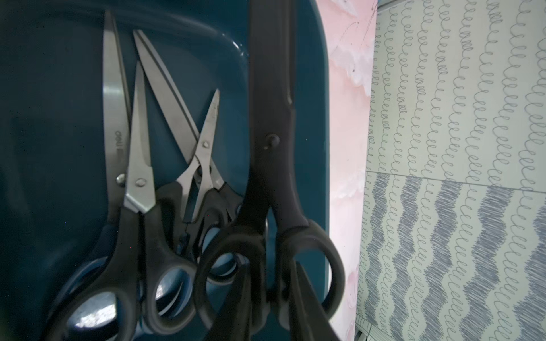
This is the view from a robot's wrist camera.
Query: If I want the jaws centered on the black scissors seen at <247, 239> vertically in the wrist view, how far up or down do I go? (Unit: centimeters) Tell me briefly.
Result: Target offset 2.5 centimetres up.
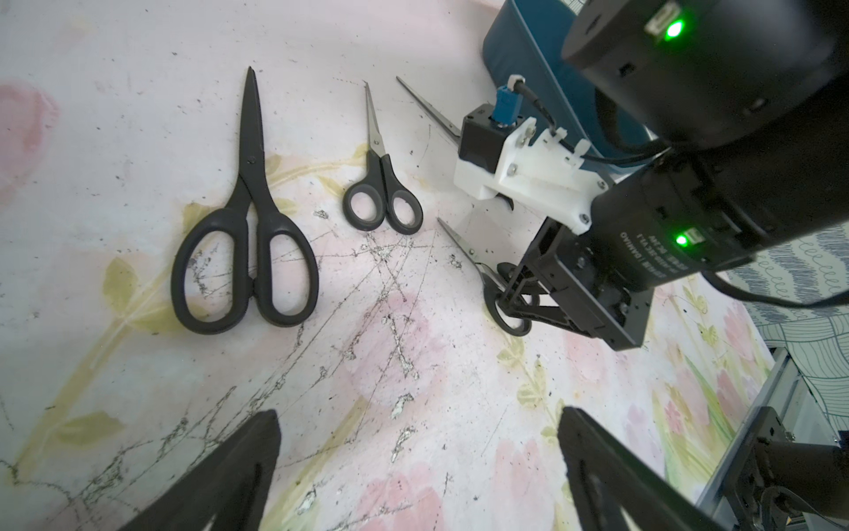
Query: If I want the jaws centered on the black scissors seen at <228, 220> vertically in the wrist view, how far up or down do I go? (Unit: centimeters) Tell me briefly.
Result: Target offset 3.0 centimetres up.
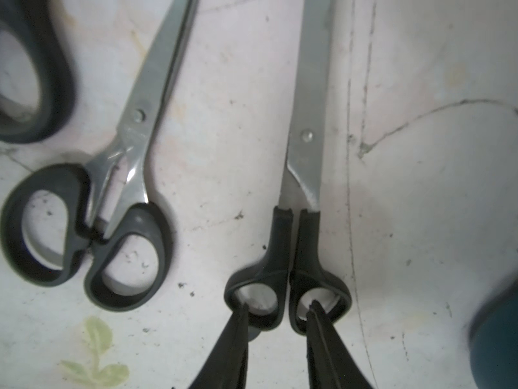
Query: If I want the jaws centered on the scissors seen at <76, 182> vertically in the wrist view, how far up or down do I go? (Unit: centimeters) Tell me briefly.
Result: Target offset 5.7 centimetres up.
